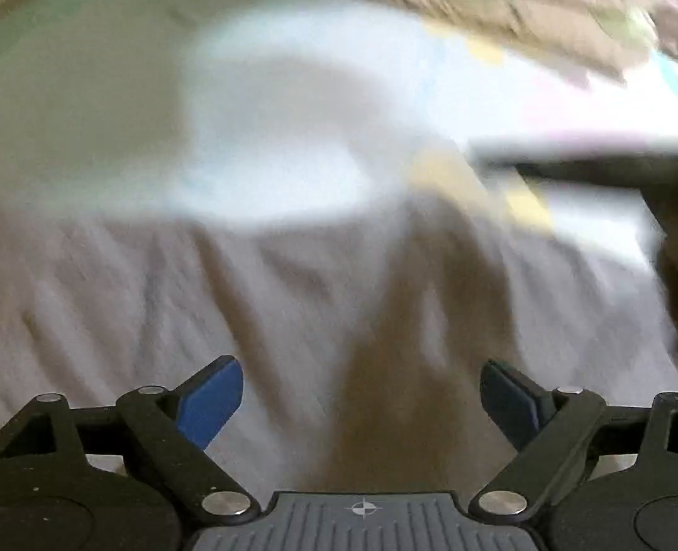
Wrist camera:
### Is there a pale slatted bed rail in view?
Nope.

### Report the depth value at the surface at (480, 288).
I'd estimate 27.6 cm.

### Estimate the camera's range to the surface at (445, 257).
About 28.5 cm from the camera.

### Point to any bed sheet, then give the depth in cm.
(53, 46), 42.7 cm

